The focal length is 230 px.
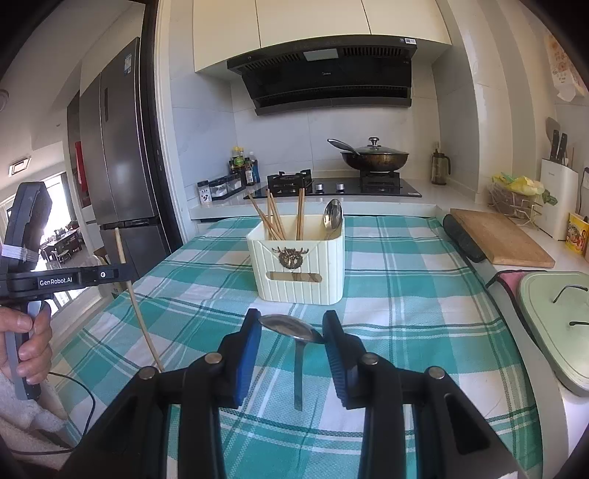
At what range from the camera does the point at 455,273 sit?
1.305 ft

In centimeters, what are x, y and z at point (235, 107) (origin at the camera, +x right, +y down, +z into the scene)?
(-35.6, -94.4, 120.1)

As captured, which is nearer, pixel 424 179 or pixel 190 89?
pixel 190 89

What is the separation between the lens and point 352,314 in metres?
0.36

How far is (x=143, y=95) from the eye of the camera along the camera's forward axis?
66.3 centimetres

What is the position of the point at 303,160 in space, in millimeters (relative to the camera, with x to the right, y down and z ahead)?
(78, -565, 1269)

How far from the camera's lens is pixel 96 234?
1777 millimetres

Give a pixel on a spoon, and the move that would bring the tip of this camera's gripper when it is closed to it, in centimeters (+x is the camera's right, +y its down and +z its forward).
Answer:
(291, 329), offset (-0.1, 0.6, -0.3)

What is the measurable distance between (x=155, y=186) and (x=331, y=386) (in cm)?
103.5

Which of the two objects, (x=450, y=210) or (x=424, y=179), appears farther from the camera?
(x=424, y=179)

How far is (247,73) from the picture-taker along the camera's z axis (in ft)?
2.88

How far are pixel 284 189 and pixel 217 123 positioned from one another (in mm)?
585

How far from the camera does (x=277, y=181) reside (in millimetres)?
1035

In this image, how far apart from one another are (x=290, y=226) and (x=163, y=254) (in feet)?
2.94

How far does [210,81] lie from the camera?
93.2 centimetres

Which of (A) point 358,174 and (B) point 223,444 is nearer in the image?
(B) point 223,444

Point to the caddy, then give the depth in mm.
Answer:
(300, 267), 362 mm

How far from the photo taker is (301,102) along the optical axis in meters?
1.02

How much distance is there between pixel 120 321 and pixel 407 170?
1.43 meters
